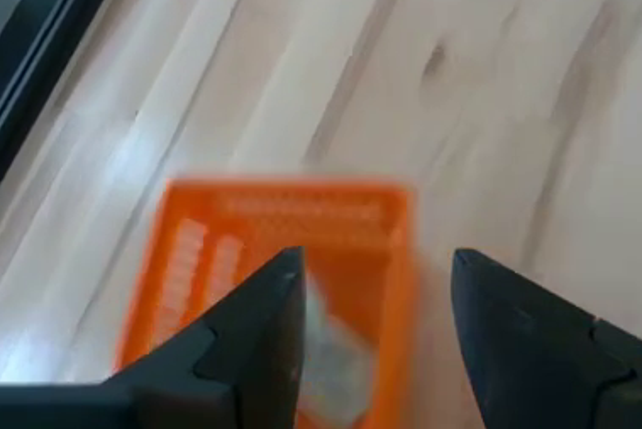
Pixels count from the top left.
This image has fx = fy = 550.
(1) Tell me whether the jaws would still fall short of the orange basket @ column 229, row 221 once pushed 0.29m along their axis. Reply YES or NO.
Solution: NO
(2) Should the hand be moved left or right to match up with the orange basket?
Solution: left
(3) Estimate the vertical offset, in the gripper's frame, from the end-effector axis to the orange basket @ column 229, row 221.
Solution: 0.050m down
